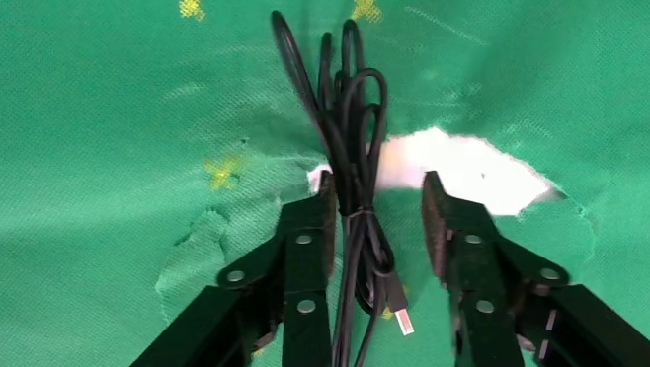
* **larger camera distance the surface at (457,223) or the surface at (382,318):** The surface at (382,318).
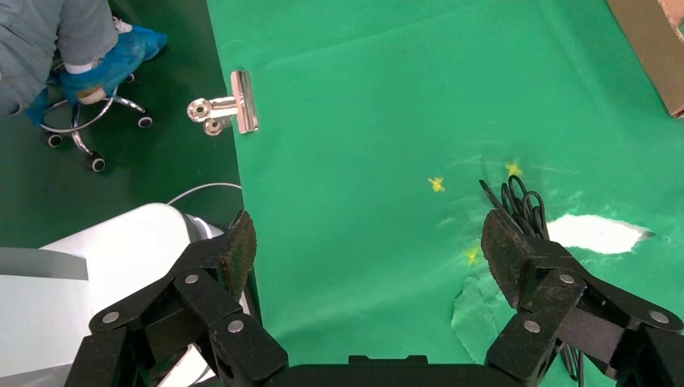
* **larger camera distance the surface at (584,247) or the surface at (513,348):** The surface at (584,247).
